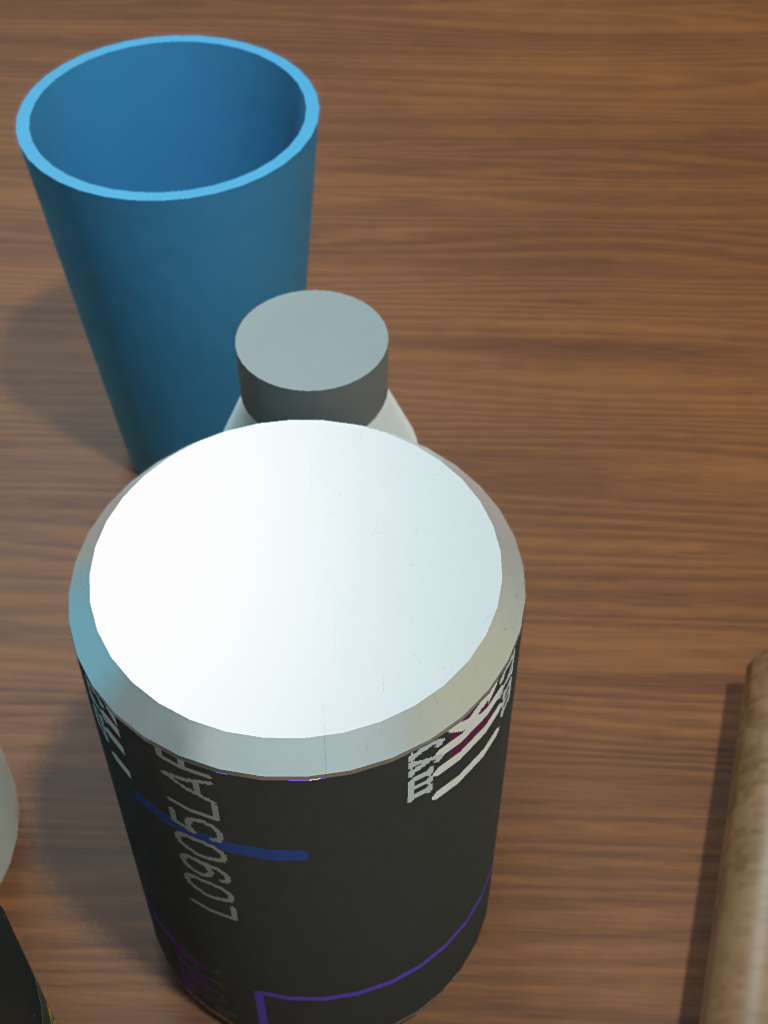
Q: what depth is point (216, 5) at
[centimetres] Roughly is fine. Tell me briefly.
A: Point (216, 5) sits about 56 cm away.
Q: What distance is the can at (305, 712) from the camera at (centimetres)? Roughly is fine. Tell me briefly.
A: The camera is 20 cm from the can at (305, 712).
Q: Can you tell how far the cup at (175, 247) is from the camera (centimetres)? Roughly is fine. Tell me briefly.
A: 30 cm.
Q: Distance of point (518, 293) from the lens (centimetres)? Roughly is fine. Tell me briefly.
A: Looks like 44 cm.
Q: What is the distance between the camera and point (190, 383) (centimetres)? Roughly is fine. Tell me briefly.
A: 34 cm, roughly.
